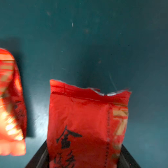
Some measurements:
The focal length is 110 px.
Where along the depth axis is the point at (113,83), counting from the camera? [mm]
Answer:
124
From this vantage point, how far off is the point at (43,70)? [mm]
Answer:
119
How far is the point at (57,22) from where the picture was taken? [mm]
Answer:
113
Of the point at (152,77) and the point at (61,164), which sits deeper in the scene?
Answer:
point at (152,77)
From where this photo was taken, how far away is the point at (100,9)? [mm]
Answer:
113
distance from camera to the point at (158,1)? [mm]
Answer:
114
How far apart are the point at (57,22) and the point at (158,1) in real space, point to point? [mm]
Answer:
106
